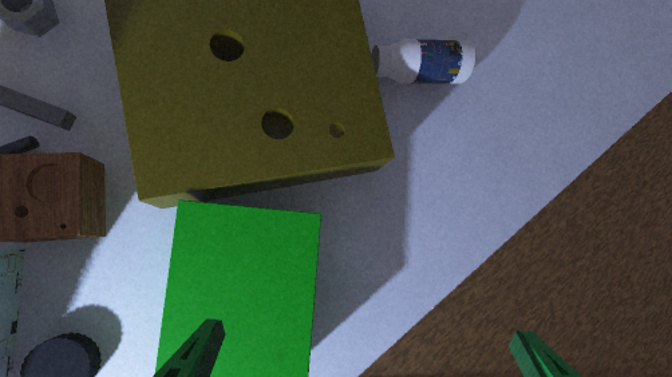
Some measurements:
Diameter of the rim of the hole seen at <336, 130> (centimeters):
1.4
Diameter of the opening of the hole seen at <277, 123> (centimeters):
2.8
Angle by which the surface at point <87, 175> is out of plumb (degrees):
0
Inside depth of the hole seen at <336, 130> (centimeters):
0.3
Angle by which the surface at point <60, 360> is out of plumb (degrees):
90
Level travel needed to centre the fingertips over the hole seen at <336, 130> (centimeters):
13.3
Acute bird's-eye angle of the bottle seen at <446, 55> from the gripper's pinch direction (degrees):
7
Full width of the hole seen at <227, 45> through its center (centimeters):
2.9
